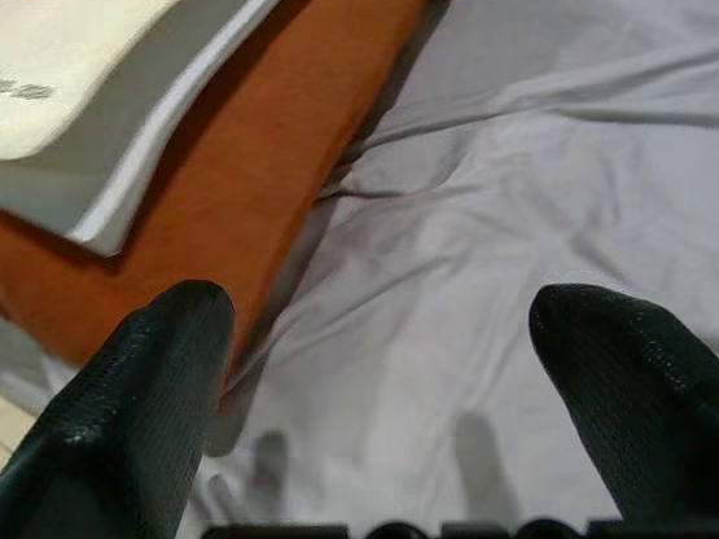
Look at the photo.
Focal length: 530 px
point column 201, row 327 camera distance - 0.085 m
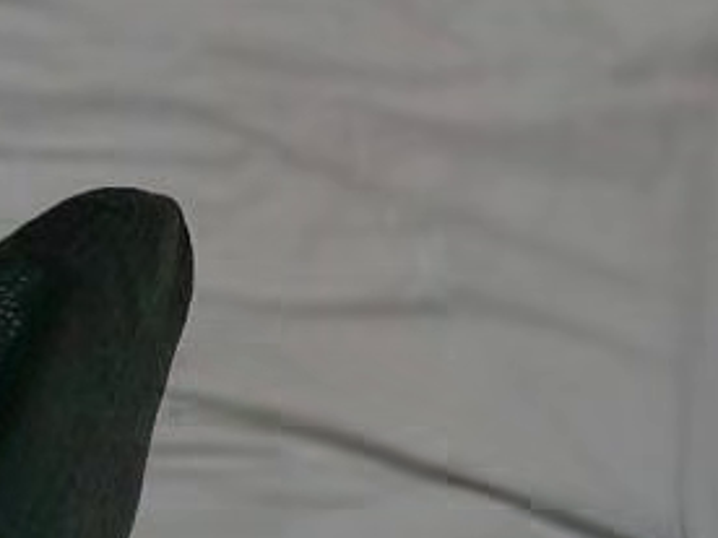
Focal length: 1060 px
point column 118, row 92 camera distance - 0.543 m
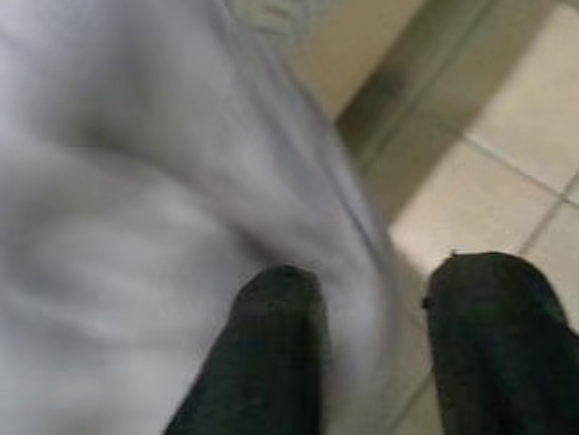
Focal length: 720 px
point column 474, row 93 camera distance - 0.758 m
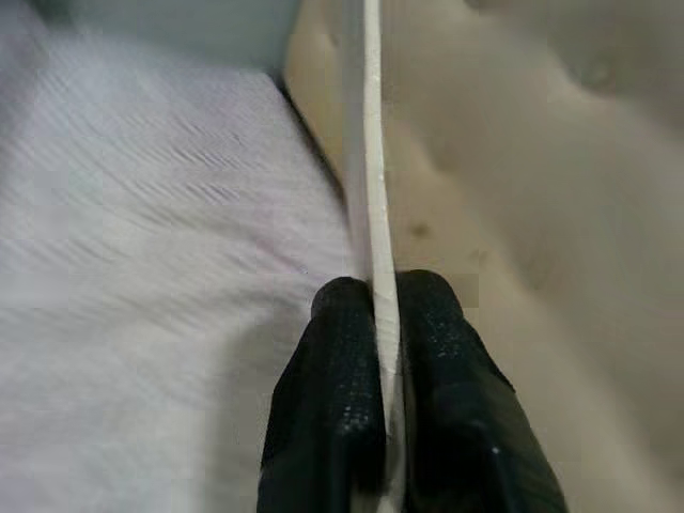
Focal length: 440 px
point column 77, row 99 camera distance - 0.518 m
